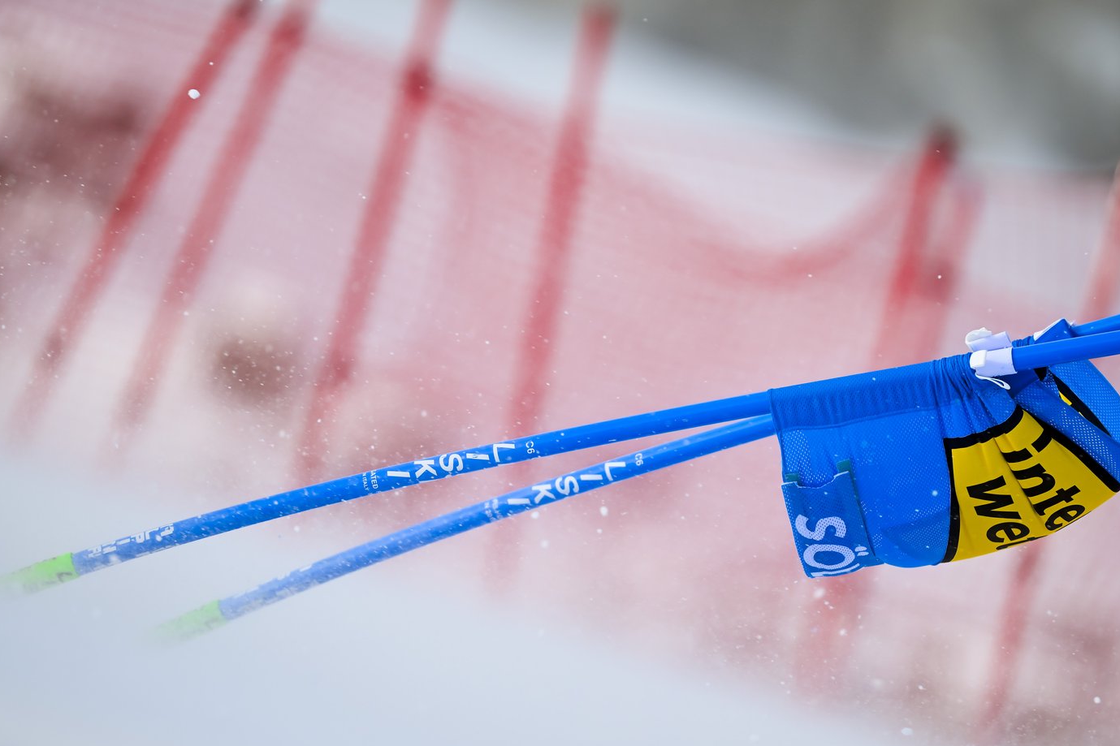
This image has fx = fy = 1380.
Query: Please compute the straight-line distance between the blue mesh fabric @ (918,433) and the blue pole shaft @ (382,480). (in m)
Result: 0.79 m
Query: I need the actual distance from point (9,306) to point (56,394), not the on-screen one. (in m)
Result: 0.21 m
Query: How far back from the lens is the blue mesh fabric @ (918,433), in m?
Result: 1.97 m
